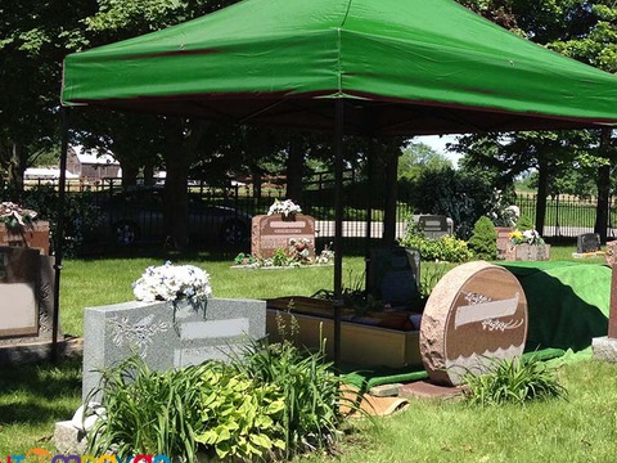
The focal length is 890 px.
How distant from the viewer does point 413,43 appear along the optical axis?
20.5 feet

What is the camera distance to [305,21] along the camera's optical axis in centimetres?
637

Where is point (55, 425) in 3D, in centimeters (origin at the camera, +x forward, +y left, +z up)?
(567, 157, -120)

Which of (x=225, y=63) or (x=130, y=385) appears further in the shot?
(x=225, y=63)

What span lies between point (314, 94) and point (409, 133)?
14.9 ft

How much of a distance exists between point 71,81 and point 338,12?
2471 millimetres

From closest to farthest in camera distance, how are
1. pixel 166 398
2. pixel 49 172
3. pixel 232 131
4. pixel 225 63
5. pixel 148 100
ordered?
1. pixel 166 398
2. pixel 225 63
3. pixel 148 100
4. pixel 232 131
5. pixel 49 172

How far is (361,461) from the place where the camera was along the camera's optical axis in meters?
5.37

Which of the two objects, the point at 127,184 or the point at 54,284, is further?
the point at 127,184

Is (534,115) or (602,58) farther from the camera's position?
(602,58)

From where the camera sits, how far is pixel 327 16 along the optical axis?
6.39 meters

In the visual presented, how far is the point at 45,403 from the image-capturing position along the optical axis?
6.83 meters

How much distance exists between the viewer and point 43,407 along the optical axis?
672 cm

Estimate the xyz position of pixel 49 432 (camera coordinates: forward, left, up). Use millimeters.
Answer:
(6027, 1711, -1329)

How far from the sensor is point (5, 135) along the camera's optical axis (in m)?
21.7

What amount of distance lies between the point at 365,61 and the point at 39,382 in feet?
12.7

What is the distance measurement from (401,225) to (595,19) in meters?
9.91

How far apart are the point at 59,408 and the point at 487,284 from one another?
337 cm

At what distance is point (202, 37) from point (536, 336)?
4658mm

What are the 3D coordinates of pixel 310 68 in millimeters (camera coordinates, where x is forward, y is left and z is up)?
(5955, -13, 1087)

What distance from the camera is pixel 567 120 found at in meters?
8.10

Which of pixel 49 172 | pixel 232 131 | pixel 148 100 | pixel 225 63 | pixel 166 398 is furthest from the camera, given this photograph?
pixel 49 172

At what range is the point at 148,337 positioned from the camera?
5.77 m
